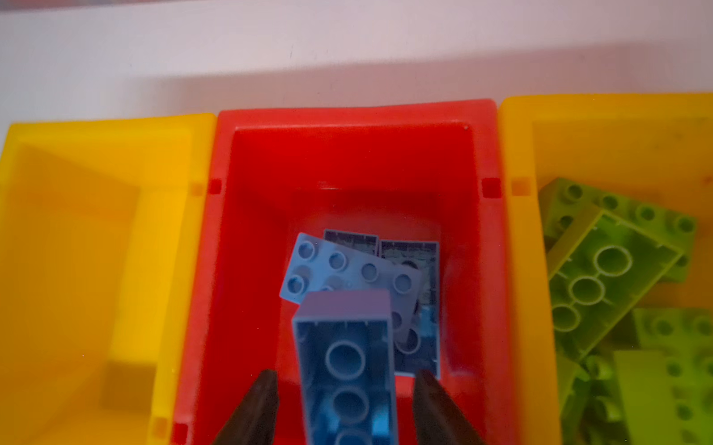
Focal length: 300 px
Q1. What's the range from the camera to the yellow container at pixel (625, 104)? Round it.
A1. Somewhere near 11 cm.

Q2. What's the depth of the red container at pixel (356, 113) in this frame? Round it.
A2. 13 cm or so.

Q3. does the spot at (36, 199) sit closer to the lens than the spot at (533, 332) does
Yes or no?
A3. No

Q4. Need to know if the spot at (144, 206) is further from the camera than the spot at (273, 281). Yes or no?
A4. Yes

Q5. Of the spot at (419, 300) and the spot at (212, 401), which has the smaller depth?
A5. I'd say the spot at (212, 401).

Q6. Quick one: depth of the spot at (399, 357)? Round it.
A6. I'd estimate 15 cm.

